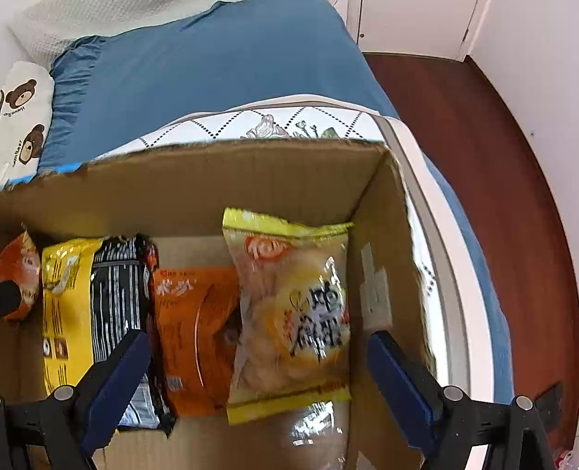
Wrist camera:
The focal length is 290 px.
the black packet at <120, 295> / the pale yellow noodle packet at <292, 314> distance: 0.120m
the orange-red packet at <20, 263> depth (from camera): 0.158m
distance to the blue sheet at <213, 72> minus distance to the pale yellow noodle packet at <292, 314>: 0.648m
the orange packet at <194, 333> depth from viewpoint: 0.168m
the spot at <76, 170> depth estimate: 0.120m
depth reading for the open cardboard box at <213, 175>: 0.138m
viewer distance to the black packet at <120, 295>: 0.171m
